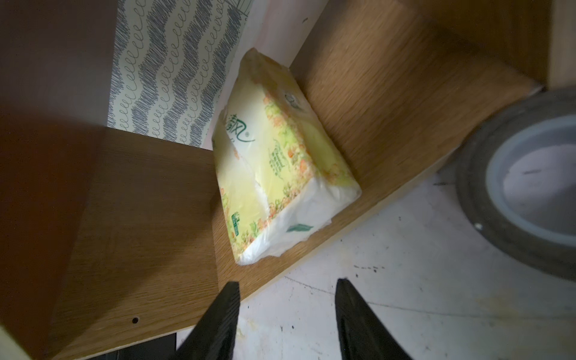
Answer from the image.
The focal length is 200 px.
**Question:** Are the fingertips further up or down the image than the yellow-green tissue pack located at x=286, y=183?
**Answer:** Down

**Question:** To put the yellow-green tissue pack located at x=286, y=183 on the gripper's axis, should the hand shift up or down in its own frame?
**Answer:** Up

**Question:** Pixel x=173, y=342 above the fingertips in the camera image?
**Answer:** No

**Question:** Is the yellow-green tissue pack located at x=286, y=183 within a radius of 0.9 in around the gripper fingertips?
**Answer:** No

